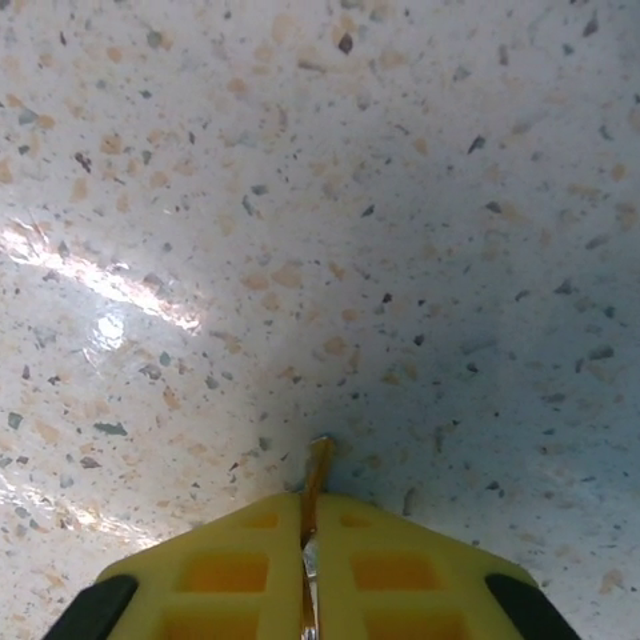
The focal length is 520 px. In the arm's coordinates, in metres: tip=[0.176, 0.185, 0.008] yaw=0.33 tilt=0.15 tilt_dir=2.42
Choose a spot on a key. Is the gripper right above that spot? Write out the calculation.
Key: pixel (319, 464)
Going straight down, the gripper lands at: (309, 510)
Offset right in the image ≈ 0.002 m
Offset up in the image ≈ 0.010 m
Image right, in the arm's axes = (cos(yaw), sin(yaw)) = (cos(0.33), sin(0.33)) = (0.946, 0.324)
Image up, in the arm's axes = (-sin(yaw), cos(yaw)) = (-0.324, 0.946)
Move = offset right * image right + offset up * image up = 0.002 * (0.946, 0.324) + 0.010 * (-0.324, 0.946) = (-0.001, 0.010) m
Target = tip + move = (0.176, 0.185) + (-0.001, 0.010) = (0.175, 0.195) m
Length of the move = sqrt((-0.001)^2 + 0.010^2) = 0.010 m
Lined up (within 0.02 m)? 0.010 < 0.02, so yes
